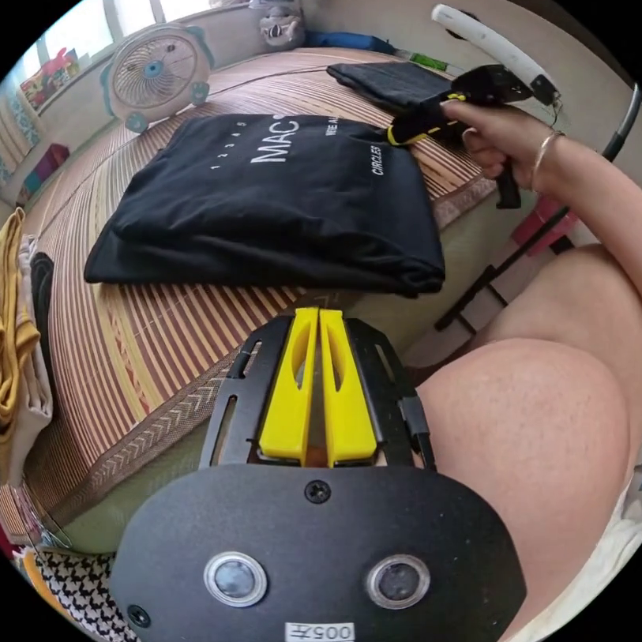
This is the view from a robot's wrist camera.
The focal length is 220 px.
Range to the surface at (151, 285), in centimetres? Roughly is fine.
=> Close to 20 cm.
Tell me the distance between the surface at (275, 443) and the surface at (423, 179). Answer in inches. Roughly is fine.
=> 11 in
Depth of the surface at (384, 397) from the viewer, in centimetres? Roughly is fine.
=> Estimated at 8 cm.
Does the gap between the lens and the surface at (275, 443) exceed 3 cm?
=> yes
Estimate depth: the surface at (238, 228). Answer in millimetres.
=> It's roughly 174 mm from the lens.
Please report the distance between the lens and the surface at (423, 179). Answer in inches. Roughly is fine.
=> Roughly 9 in.
